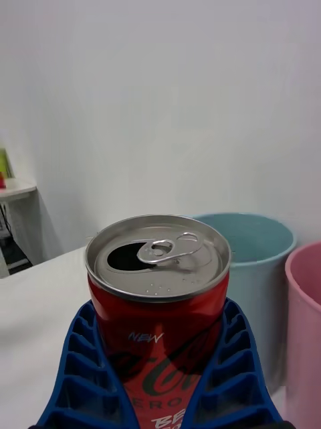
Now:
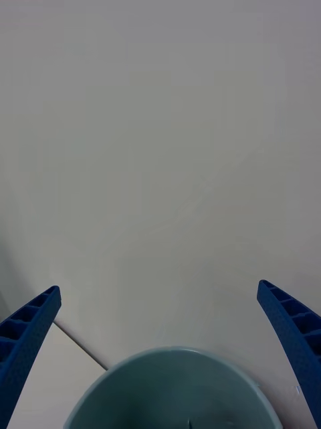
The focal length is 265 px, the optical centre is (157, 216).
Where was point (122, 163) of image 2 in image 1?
[202, 95]
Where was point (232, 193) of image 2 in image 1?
[272, 100]
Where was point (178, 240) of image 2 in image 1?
[235, 140]
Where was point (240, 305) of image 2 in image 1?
[272, 173]
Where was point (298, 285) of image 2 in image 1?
[307, 148]
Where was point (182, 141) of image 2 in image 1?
[245, 73]
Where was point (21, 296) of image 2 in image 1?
[85, 236]
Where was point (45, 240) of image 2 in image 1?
[122, 173]
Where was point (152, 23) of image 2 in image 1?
[234, 4]
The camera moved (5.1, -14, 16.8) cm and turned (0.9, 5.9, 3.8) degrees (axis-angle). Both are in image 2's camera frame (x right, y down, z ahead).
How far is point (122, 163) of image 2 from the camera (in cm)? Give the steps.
In image 1: (202, 95)
Lens distortion: small
With the camera's turn undone = (202, 95) rotated by (-0.9, -5.9, -3.8) degrees = (166, 99)
Disparity in y = 99 - 163 = -64 px
Pixels from centre = 99 - 216 = -117 px
Depth = (focal length * move down - pixels from centre * move ahead) / disparity = (265 * (-14) - (-117) * 16.8) / (-64) = (-3710 - (-1965.6)) / (-64) = -1744.4 / (-64) = 27.3 cm
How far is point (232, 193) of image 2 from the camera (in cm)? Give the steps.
In image 1: (272, 100)
Lens distortion: small
With the camera's turn undone = (272, 100) rotated by (-0.9, -5.9, -3.8) degrees = (233, 103)
Disparity in y = 103 - 193 = -90 px
Pixels from centre = 103 - 216 = -113 px
Depth = (focal length * move down - pixels from centre * move ahead) / disparity = (265 * (-14) - (-113) * 16.8) / (-90) = (-3710 - (-1898.4)) / (-90) = -1811.6 / (-90) = 20.1 cm
